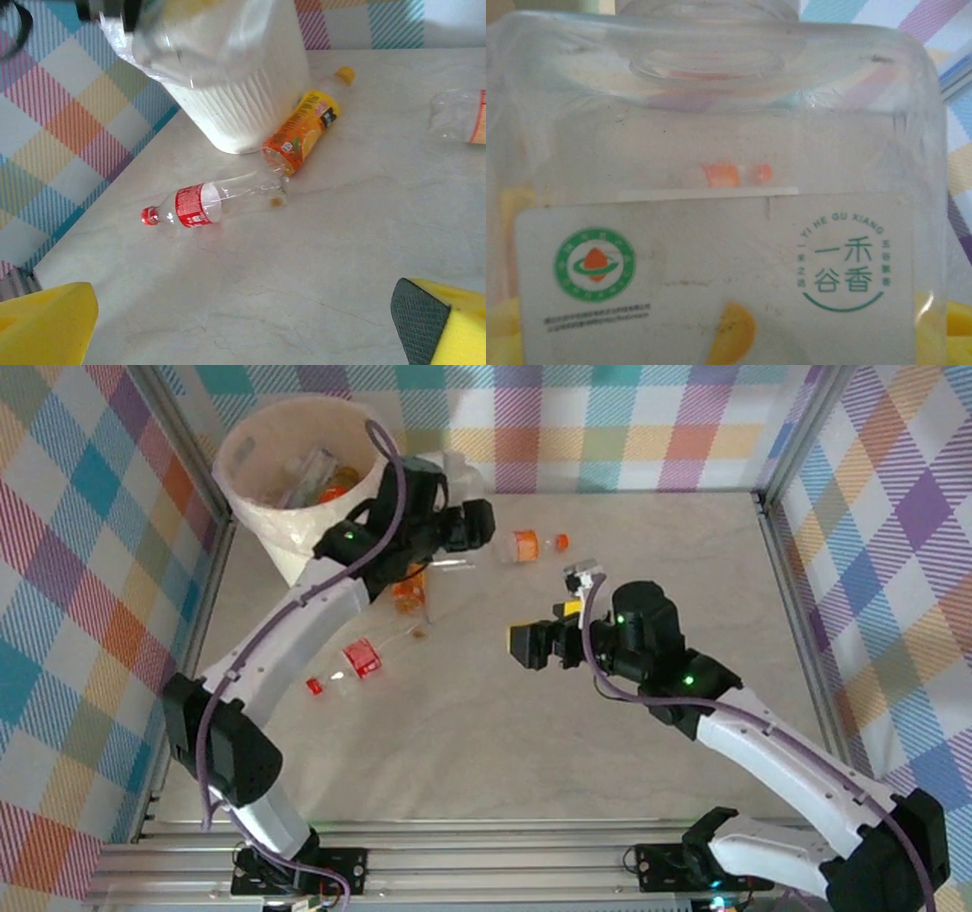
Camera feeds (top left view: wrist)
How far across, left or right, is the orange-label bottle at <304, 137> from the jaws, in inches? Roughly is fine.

Right 3 inches

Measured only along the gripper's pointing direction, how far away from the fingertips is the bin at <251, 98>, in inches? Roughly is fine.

Around 15 inches

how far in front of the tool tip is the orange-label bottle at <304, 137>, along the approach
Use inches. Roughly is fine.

Around 13 inches

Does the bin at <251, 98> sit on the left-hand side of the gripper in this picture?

No

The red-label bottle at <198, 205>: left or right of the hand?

Left

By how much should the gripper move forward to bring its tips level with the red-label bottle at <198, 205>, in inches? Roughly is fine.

Around 12 inches

